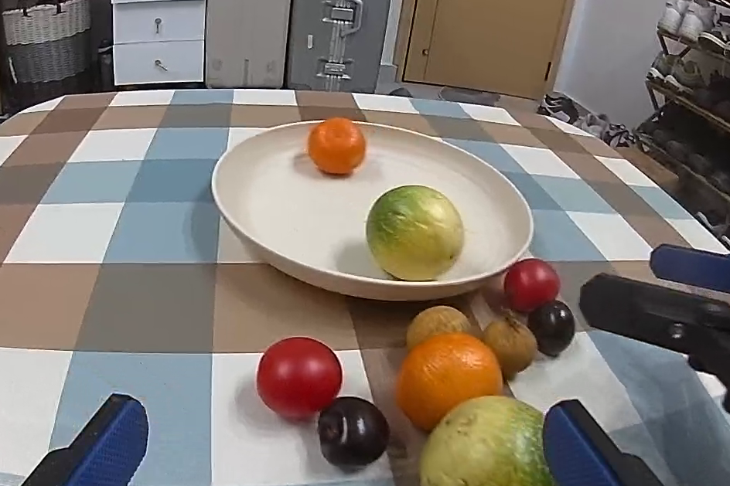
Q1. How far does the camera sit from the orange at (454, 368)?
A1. 18.6 cm

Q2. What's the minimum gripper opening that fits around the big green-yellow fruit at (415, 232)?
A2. 5.3 cm

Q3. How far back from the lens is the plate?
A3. 32.8 cm

